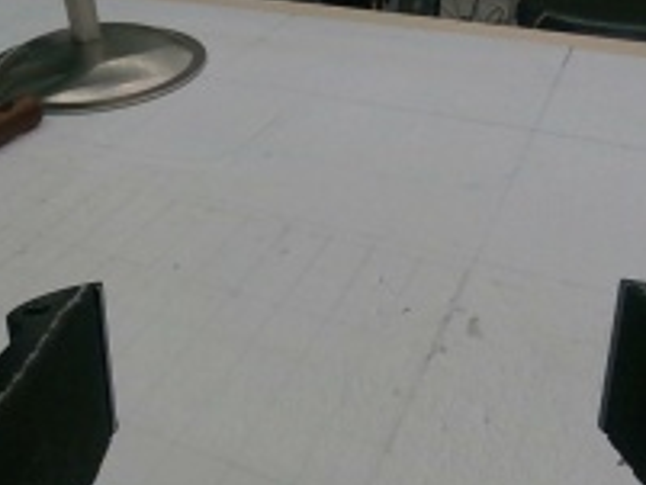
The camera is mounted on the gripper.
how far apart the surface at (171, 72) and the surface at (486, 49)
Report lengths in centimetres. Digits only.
20.5
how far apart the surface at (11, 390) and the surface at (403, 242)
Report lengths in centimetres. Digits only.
23.3
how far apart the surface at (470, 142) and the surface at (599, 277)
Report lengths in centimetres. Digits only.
11.7
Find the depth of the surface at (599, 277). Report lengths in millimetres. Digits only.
275
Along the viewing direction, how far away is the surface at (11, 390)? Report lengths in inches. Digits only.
2.8
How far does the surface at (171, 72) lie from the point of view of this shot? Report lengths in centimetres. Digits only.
44.0
